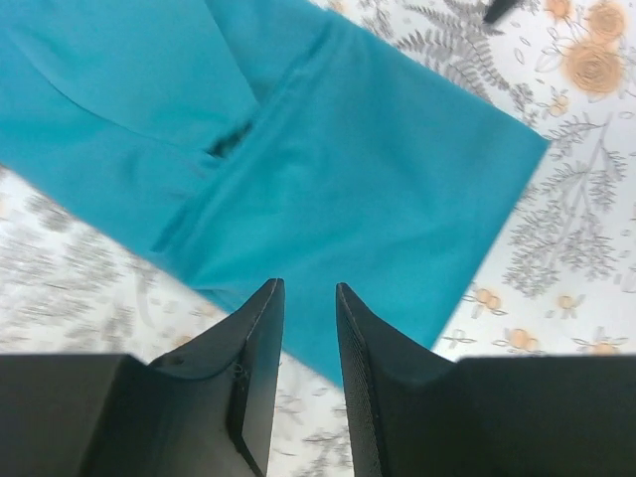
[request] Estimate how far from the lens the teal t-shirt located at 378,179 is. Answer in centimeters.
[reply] I'd estimate 26.6 cm.
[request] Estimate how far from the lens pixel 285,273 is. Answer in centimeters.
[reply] I'd estimate 24.9 cm.
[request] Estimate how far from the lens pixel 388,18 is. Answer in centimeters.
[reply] I'd estimate 29.1 cm.
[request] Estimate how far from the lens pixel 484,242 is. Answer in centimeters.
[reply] I'd estimate 26.2 cm.
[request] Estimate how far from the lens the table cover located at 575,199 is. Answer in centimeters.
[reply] I'd estimate 27.8 cm.
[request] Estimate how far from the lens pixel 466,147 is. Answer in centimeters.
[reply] I'd estimate 27.2 cm.
